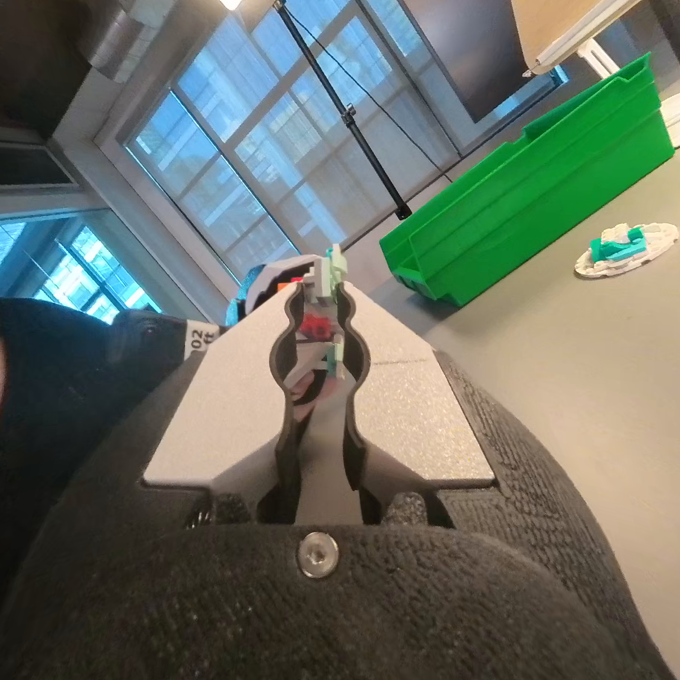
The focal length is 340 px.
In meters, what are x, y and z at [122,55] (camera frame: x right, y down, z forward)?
(-1.434, -1.882, 2.052)

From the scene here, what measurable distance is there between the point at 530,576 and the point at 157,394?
79mm

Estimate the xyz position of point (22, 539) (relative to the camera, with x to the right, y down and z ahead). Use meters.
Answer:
(-0.224, 0.139, 0.241)

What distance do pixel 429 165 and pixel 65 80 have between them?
288.2cm

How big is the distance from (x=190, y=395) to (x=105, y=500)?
26 mm

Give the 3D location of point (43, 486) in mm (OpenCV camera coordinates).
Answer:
(-226, 109, 258)

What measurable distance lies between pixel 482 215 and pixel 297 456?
1.030ft

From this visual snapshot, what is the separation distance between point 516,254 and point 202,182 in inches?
132.51

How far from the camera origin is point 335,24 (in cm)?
235.9

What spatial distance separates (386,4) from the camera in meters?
2.283

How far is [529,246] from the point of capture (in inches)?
14.89

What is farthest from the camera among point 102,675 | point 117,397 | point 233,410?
point 117,397

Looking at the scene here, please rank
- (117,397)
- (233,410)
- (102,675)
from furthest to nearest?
(117,397)
(233,410)
(102,675)

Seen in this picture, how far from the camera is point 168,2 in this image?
1.908m

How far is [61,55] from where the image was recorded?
2242mm

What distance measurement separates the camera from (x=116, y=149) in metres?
2.957

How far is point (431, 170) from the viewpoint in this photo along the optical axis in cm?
269.1

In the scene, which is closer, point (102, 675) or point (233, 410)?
point (102, 675)

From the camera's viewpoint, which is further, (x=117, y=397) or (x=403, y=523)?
(x=117, y=397)

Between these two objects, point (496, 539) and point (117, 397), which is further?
point (117, 397)

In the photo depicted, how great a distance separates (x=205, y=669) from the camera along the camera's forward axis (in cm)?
4.2

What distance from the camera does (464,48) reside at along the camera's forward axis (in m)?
1.200

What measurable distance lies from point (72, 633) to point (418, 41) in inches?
127.34
